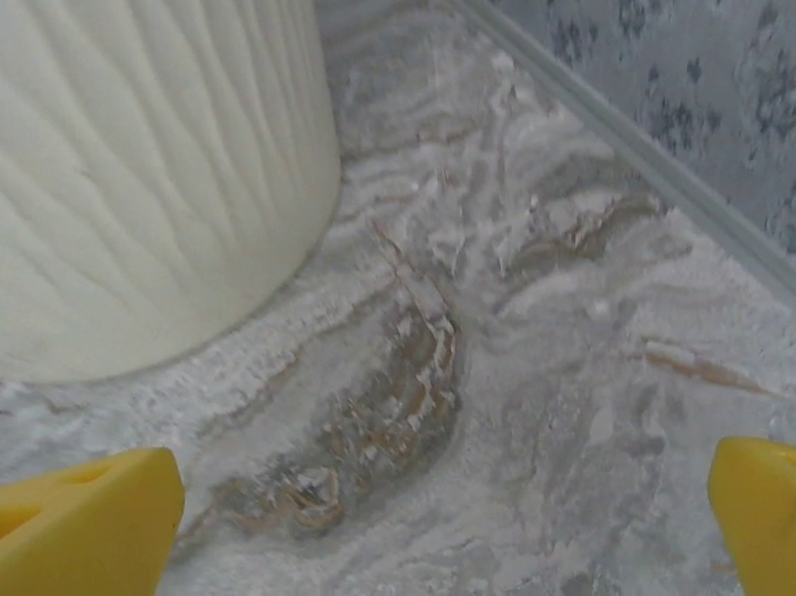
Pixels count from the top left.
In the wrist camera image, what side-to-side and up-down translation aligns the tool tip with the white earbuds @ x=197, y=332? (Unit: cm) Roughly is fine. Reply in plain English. I can't spot any white earbuds.
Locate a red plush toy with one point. I don't see a red plush toy.
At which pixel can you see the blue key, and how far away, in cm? There isn't a blue key in this view.
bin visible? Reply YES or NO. YES
